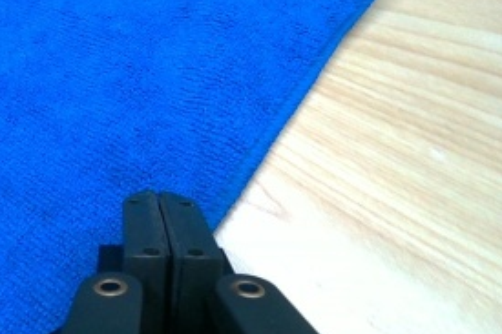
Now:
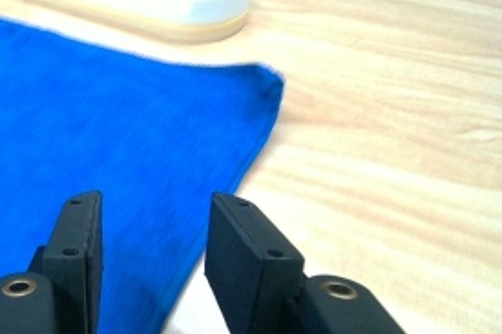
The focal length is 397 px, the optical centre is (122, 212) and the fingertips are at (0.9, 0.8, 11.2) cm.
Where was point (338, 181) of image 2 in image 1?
[452, 51]
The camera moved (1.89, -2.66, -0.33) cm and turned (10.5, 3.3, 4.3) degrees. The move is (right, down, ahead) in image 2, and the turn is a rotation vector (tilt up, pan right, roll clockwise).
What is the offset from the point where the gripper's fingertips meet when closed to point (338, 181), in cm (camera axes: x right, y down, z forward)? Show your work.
In image 1: (452, 51)
Lens distortion: small
Without the rotation = (452, 51) rotated by (-10.5, -3.3, -4.3) degrees = (389, 115)
Disparity in y = 115 - 181 = -66 px
Pixels from centre = 115 - 212 = -97 px
Depth = (focal length * move down - pixels from centre * move ahead) / disparity = (397 * (-2.66) - (-97) * (-0.33)) / (-66) = (-1056.02 - 32.01) / (-66) = -1088.03 / (-66) = 16.5 cm
Right of the camera = (x - centre x) * depth / focal length = (338 - 122) * 16.5 / 397 = 9.0 cm
Down from the camera = (y - centre y) * depth / focal length = (181 - 212) * 16.5 / 397 = -1.3 cm
Offset = (right, down, depth) - fingertips = (9.0, -1.3, 16.5) - (0.9, 0.8, 11.2) = (8.1, -2.1, 5.3) cm
Between the fingers? no
